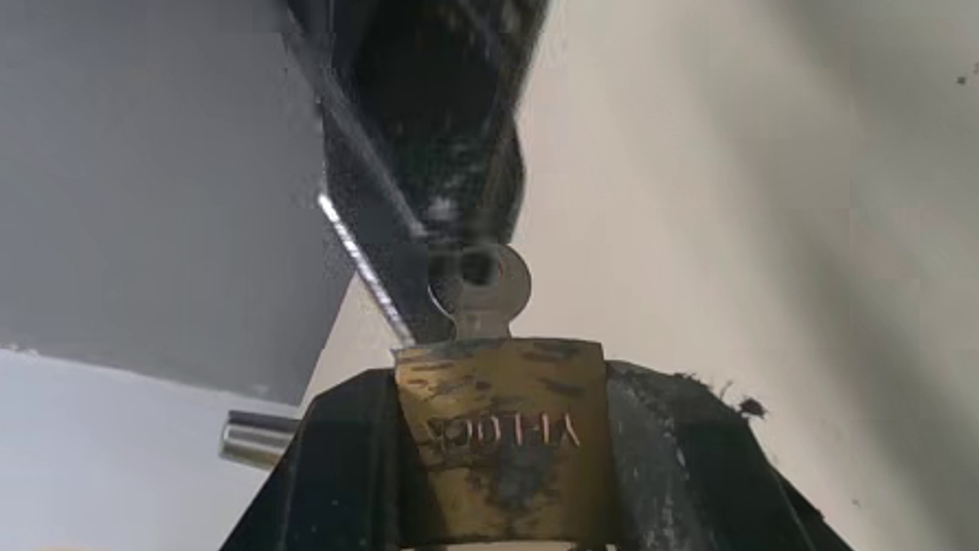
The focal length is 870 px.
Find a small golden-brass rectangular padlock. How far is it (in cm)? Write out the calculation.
Pixel: (508, 413)
Edges: (503, 338), (510, 540)
Size in pixels = sqrt((510 - 503)^2 + (540 - 338)^2) = 202 px
Physical size: about 2.1 cm
Distance from the camera = focal length * physical size / size in pixels = 870 * 2.1 / 202 = 9.0 cm
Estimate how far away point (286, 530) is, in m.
0.07
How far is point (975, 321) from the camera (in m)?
0.15
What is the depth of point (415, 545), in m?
0.09
